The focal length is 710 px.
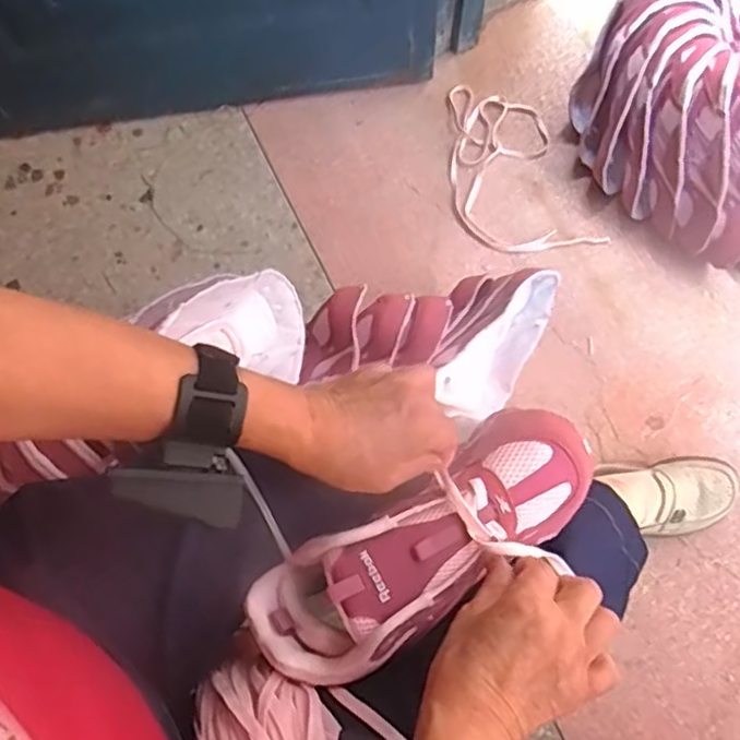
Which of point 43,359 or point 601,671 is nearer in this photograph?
point 43,359

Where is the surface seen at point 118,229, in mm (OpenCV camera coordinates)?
(-357, -199, 1006)

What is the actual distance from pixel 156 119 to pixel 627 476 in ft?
2.694

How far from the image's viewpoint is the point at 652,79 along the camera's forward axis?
917 millimetres

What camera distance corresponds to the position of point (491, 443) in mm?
496

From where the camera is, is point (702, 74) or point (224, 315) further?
point (702, 74)

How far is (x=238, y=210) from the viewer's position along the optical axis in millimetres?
1018

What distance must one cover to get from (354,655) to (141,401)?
232 millimetres

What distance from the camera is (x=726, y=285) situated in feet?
3.314

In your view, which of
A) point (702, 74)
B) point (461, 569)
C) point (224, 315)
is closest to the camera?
point (461, 569)

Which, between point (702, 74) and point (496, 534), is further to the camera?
point (702, 74)

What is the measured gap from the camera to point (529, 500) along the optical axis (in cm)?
47.2

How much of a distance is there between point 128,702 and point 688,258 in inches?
35.97

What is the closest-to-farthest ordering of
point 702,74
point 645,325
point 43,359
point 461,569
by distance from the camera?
1. point 43,359
2. point 461,569
3. point 702,74
4. point 645,325

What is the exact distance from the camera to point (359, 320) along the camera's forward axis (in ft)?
2.546

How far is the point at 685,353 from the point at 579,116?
0.381 metres

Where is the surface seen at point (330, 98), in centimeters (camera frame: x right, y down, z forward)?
(-5.9, -40.3, 105.2)

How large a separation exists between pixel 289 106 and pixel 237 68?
0.337ft

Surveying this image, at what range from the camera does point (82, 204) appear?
1017 millimetres

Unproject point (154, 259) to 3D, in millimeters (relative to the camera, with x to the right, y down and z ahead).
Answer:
(-303, -156, 997)

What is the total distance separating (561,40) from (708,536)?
0.781m

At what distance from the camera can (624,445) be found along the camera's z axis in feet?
3.057

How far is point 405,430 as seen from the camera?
0.405 metres
